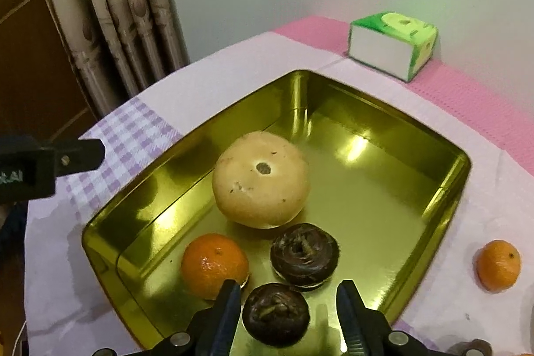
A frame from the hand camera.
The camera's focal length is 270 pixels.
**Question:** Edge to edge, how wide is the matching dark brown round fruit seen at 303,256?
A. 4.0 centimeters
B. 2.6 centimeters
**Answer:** A

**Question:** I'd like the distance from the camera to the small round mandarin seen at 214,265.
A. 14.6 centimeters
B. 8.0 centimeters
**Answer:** A

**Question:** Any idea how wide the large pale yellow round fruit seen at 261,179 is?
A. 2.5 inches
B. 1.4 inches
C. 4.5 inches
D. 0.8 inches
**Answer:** A

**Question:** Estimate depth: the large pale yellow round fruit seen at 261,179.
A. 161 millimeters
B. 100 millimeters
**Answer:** A

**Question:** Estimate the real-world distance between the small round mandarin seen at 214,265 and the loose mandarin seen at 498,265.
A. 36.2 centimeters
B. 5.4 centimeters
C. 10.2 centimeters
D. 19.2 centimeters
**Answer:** D

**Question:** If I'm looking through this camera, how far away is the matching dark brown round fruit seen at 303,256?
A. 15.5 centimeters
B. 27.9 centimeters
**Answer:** A

